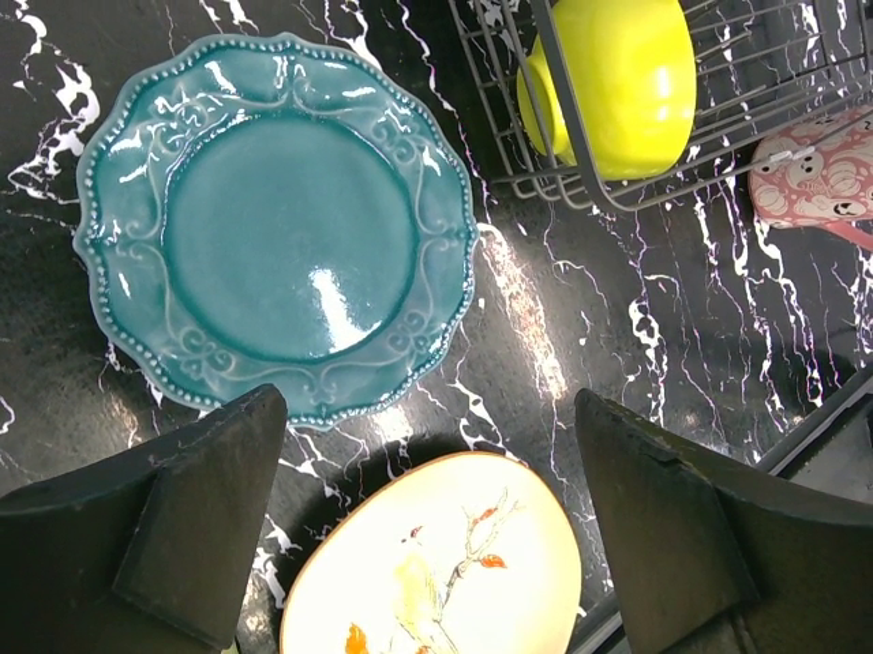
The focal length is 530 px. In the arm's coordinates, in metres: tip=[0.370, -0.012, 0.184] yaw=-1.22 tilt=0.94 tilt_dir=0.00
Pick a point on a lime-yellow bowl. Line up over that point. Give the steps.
Lime-yellow bowl: at (629, 51)
Where the gripper would land: (310, 365)
Error right in the image ≈ 0.122 m
Error up in the image ≈ 0.151 m
Image right, in the arm's axes = (cos(yaw), sin(yaw)) = (cos(-1.22), sin(-1.22)) = (0.344, -0.939)
Image up, in the arm's axes = (-sin(yaw), cos(yaw)) = (0.939, 0.344)
Move = error right · image right + error up · image up = 0.122 · (0.344, -0.939) + 0.151 · (0.939, 0.344) = (0.184, -0.063) m
Target = tip + move = (0.370, -0.012) + (0.184, -0.063) = (0.554, -0.075) m
Length of the move = √(0.184² + (-0.063)²) = 0.194 m
Lined up to begin with (within 0.02 m)? 0.194 ≥ 0.02, so no
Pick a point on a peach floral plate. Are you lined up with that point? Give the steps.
Peach floral plate: at (456, 562)
Where the gripper would land: (310, 365)
Error right in the image ≈ 0.097 m
Error up in the image ≈ -0.129 m
Image right, in the arm's axes = (cos(yaw), sin(yaw)) = (cos(-1.22), sin(-1.22)) = (0.344, -0.939)
Image up, in the arm's axes = (-sin(yaw), cos(yaw)) = (0.939, 0.344)
Move = error right · image right + error up · image up = 0.097 · (0.344, -0.939) + (-0.129) · (0.939, 0.344) = (-0.088, -0.135) m
Target = tip + move = (0.370, -0.012) + (-0.088, -0.135) = (0.282, -0.147) m
Length of the move = √((-0.088)² + (-0.135)²) = 0.161 m
Lined up (within 0.02 m)? 0.161 ≥ 0.02, so no
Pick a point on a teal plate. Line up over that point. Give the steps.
Teal plate: at (277, 232)
Where the gripper would land: (310, 365)
Error right in the image ≈ -0.018 m
Error up in the image ≈ 0.073 m
Image right, in the arm's axes = (cos(yaw), sin(yaw)) = (cos(-1.22), sin(-1.22)) = (0.344, -0.939)
Image up, in the arm's axes = (-sin(yaw), cos(yaw)) = (0.939, 0.344)
Move = error right · image right + error up · image up = -0.018 · (0.344, -0.939) + 0.073 · (0.939, 0.344) = (0.062, 0.042) m
Target = tip + move = (0.370, -0.012) + (0.062, 0.042) = (0.432, 0.030) m
Length of the move = √(0.062² + 0.042²) = 0.075 m
Lined up to begin with (within 0.02 m)? 0.075 ≥ 0.02, so no
